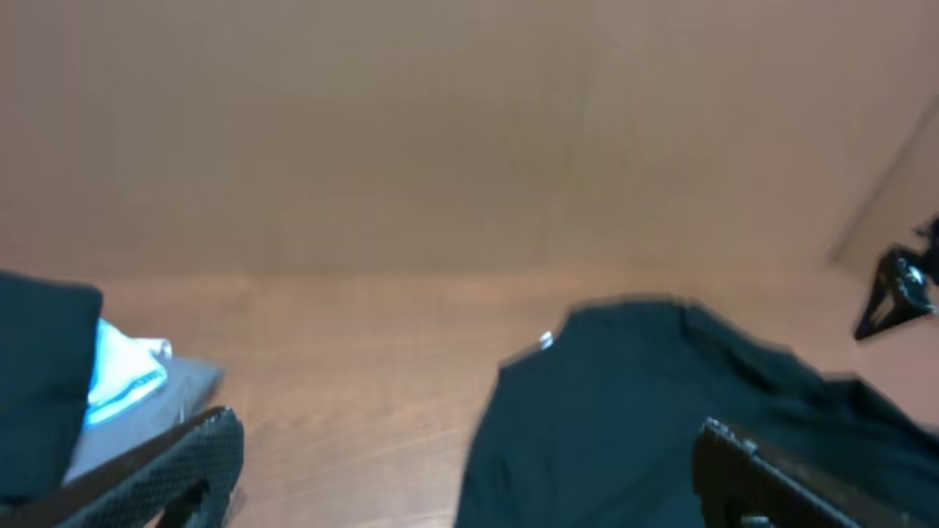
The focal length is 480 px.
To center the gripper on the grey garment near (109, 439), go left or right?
Going by the photo, left.
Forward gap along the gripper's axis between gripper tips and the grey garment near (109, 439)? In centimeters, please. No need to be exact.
Around 19 cm forward.
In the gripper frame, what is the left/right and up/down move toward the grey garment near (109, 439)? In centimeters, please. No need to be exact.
Move the gripper 28 cm left and 20 cm down.
